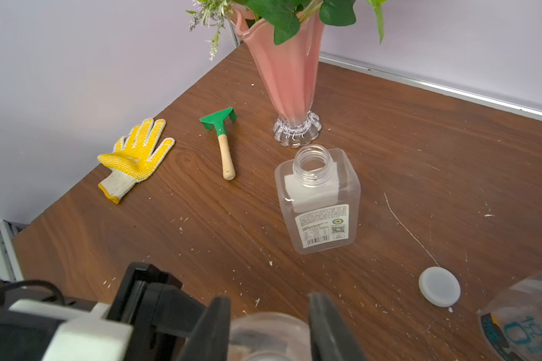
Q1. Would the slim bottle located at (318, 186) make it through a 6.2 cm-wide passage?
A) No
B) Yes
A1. A

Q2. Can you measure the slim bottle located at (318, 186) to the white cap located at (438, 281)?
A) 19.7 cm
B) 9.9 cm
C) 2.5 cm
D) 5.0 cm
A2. A

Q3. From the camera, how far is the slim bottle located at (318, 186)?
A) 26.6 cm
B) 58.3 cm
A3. A

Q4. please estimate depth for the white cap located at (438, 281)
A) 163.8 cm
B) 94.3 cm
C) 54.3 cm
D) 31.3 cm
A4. D

